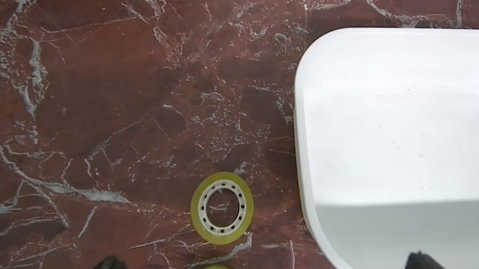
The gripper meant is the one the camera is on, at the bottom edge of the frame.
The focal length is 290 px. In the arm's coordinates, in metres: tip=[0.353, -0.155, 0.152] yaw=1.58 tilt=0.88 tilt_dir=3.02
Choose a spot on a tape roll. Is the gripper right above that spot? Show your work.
Tape roll: pixel (221, 181)
Spot straight below the gripper: (238, 249)
Offset right in the image ≈ -0.016 m
Offset up in the image ≈ 0.044 m
Image right, in the arm's axes = (cos(yaw), sin(yaw)) = (cos(1.58), sin(1.58)) = (-0.009, 1.000)
Image up, in the arm's axes = (-sin(yaw), cos(yaw)) = (-1.000, -0.009)
Move = offset right × image right + offset up × image up = -0.016 × (-0.009, 1.000) + 0.044 × (-1.000, -0.009) = (-0.044, -0.016) m
New position = tip + move = (0.353, -0.155) + (-0.044, -0.016) = (0.309, -0.171) m
Distance to move = √((-0.044)² + (-0.016)²) = 0.047 m
Lined up (within 0.02 m)? 0.047 ≥ 0.02, so no
